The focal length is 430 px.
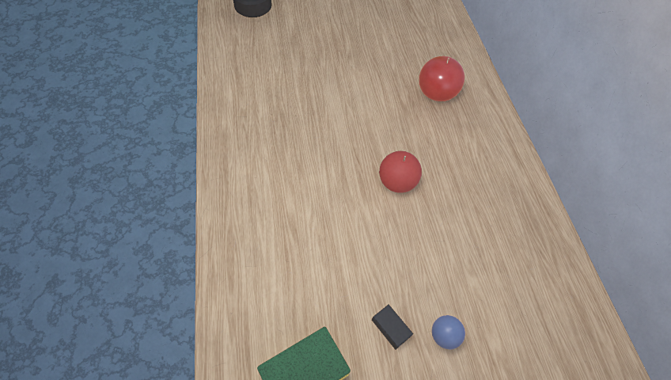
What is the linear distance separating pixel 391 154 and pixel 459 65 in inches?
8.48

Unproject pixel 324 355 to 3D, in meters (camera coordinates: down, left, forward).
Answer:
(0.192, 0.012, 0.492)

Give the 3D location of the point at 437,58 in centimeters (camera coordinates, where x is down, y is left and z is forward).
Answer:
(-21.8, -16.9, 70.7)

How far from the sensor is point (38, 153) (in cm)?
157.0

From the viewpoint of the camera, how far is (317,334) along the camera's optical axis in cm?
50.4

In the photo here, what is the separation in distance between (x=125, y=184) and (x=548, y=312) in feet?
4.648

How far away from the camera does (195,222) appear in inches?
57.20

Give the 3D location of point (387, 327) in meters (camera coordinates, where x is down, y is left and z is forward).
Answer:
(0.169, -0.064, 0.523)

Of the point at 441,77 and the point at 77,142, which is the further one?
the point at 77,142

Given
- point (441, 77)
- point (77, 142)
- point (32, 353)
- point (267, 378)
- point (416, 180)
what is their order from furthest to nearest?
point (77, 142) > point (32, 353) > point (441, 77) > point (416, 180) > point (267, 378)

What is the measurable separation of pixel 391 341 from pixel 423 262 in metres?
0.122

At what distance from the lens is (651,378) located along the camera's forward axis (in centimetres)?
76.6

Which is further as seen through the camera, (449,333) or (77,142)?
(77,142)

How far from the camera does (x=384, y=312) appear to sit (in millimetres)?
533

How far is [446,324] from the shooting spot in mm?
508

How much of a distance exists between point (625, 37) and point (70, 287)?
5.089 ft

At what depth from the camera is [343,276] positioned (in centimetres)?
57.3

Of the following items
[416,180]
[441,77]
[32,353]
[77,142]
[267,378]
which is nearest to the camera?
[267,378]

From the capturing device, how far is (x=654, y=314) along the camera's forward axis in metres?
0.743

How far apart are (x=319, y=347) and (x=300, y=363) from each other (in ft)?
0.090

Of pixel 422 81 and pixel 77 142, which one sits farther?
pixel 77 142

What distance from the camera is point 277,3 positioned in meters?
0.870

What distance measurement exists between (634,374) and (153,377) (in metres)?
1.148
